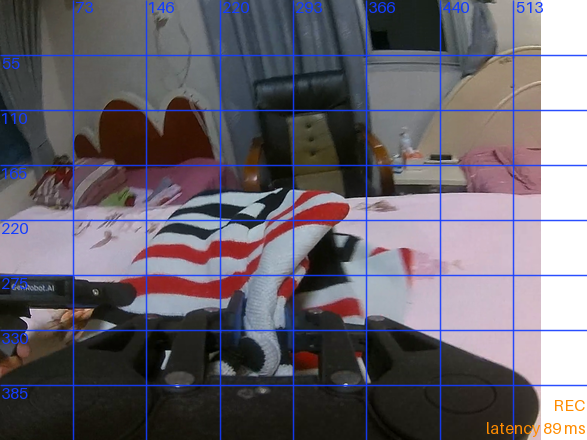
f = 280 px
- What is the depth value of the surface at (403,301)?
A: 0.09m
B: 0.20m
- B
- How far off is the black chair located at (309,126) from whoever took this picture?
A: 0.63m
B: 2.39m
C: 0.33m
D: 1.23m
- D
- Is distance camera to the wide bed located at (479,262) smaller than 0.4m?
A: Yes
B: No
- A
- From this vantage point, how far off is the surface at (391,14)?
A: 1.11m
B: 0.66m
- A
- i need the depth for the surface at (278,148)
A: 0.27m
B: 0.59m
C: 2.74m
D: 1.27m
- D
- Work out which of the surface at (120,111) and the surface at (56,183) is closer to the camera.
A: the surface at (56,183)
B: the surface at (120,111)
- A
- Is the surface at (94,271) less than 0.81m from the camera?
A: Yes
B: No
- A
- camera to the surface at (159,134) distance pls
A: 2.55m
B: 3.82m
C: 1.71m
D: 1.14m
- C
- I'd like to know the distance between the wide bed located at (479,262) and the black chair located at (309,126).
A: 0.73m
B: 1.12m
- B
